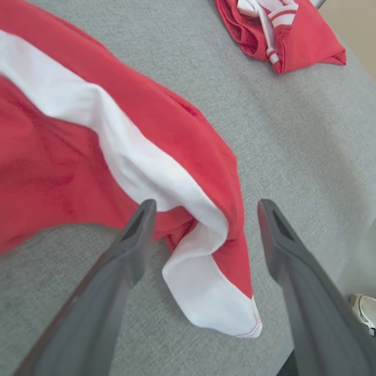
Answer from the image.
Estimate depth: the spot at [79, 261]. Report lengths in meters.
about 0.145 m
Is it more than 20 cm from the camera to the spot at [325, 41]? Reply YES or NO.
YES
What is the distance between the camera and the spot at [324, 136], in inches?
about 10.9 in
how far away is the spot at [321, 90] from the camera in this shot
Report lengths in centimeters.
about 31.3 cm
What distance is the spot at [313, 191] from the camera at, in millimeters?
about 239 mm
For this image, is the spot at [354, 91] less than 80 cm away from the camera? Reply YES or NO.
YES
